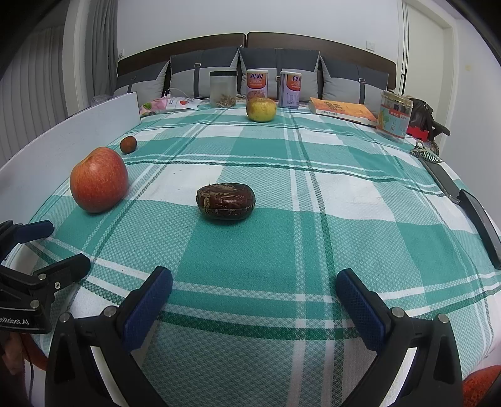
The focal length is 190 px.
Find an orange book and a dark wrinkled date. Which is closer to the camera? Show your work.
Orange book: pixel (343, 111), depth ≈ 45.7 cm
Dark wrinkled date: pixel (225, 200), depth ≈ 13.0 cm
Compare the depths: 13.0 < 45.7
Answer: dark wrinkled date
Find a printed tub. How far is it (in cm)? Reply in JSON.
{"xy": [394, 116], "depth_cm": 33.4}
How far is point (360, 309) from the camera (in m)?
0.072
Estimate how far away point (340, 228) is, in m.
0.141
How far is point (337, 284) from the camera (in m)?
0.100
